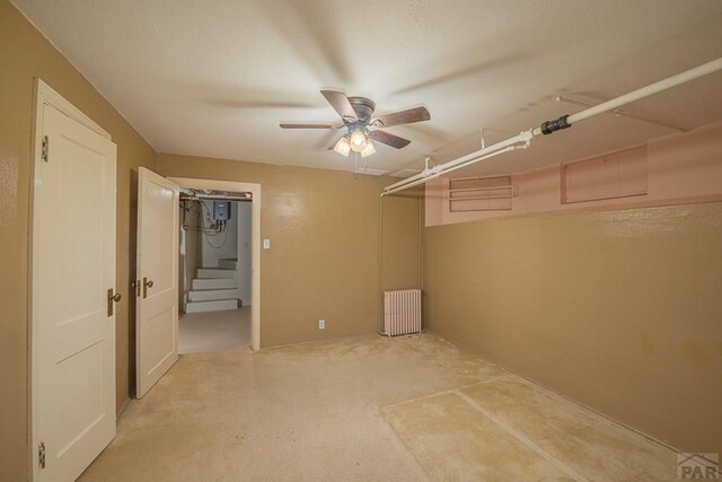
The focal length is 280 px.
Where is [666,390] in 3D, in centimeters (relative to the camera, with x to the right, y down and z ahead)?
(214, 105, 196)

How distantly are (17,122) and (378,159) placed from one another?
2.85 metres

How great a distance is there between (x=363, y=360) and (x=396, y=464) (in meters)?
1.57

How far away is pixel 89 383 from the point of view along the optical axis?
5.63ft

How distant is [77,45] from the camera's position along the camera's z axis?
1.47 meters

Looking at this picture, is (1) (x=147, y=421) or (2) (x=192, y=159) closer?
(1) (x=147, y=421)

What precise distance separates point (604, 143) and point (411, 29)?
2529 millimetres

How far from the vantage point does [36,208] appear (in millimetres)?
1327

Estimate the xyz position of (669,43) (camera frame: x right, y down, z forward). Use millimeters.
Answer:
(1536, -983, 1388)

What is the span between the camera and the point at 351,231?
407 cm

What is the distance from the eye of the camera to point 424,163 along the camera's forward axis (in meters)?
3.55

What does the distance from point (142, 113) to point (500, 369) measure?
4.21 metres

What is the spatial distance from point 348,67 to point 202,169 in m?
2.55

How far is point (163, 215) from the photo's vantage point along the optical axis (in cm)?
282

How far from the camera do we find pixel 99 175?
70.4 inches

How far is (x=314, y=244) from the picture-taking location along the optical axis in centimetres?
387

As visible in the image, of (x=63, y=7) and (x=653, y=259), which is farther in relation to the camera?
(x=653, y=259)

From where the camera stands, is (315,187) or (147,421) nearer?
(147,421)

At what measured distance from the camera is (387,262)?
429 cm

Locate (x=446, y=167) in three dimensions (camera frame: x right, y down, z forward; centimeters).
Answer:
(87, -75, 283)

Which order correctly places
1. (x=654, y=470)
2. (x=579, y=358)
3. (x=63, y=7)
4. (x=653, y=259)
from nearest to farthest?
(x=63, y=7) → (x=654, y=470) → (x=653, y=259) → (x=579, y=358)

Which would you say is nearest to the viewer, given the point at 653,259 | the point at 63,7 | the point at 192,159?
the point at 63,7

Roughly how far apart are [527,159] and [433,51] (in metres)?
2.34
